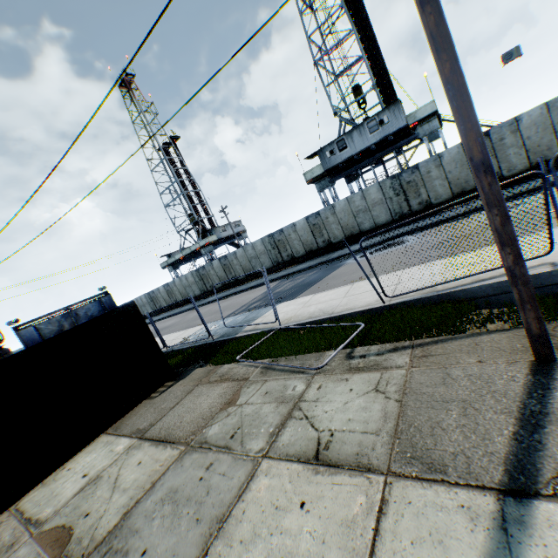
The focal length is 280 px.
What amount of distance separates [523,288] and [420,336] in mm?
2498

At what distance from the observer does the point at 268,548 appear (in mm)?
2945

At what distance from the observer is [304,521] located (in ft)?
10.0

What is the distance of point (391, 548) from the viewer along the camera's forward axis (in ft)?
8.17

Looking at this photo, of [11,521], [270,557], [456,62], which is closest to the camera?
[270,557]

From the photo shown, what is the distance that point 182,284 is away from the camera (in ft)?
110

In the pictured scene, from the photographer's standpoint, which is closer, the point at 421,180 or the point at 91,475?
the point at 91,475

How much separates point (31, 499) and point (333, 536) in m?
7.14

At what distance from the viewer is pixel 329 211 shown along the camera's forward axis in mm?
21469

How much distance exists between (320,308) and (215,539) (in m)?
7.28

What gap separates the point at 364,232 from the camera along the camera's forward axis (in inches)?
816

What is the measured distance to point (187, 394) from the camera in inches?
308

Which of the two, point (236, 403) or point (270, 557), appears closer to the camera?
point (270, 557)

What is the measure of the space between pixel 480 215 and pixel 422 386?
12636 mm

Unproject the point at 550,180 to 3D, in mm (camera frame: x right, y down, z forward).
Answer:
(12571, -4540, 12914)

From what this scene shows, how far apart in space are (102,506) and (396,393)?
5.33m

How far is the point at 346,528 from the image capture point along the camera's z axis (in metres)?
2.80

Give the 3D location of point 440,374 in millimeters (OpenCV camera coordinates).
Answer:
(2468, 1457, 4258)

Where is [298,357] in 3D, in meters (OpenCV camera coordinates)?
(0.49, 1.96, 6.93)

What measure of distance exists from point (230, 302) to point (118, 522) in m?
17.5

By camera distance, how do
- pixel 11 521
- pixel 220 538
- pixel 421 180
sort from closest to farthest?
pixel 220 538
pixel 11 521
pixel 421 180

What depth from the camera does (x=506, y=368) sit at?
383 centimetres

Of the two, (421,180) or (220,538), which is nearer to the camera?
(220,538)
